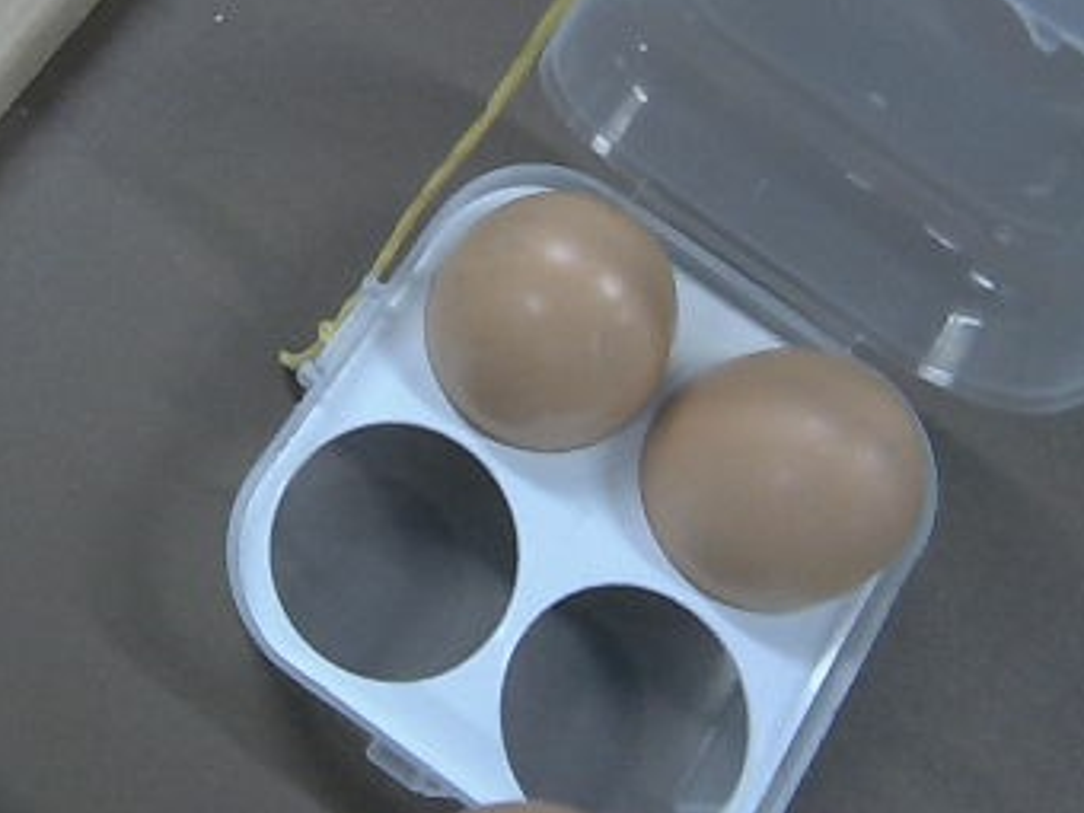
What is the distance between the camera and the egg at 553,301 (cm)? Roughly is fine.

24 cm

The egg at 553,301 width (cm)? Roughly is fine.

4 cm

